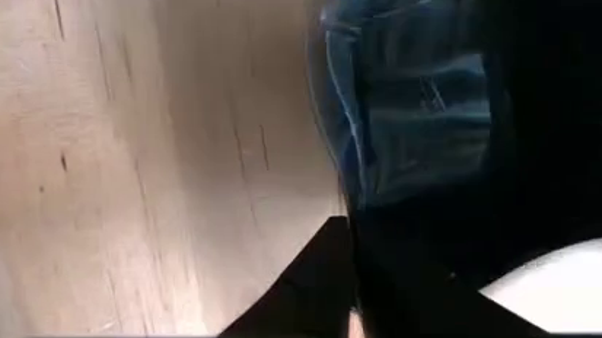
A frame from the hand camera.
What is the Euclidean distance between the glossy black dish at (522, 109) and the point at (589, 95)?
(1) 28 mm
(2) 16 mm
(1) 28 mm
Can you tell how far the glossy black dish at (522, 109) is from the camera?
(1) 71 mm
(2) 140 mm
(3) 275 mm
(2) 140 mm
How far from the camera would you say the point at (589, 95) is?
(1) 267 mm
(2) 148 mm
(2) 148 mm
From where the camera sits, does the point at (369, 47) lie nearer than the point at (598, 238)?
(1) No
(2) Yes
(2) Yes
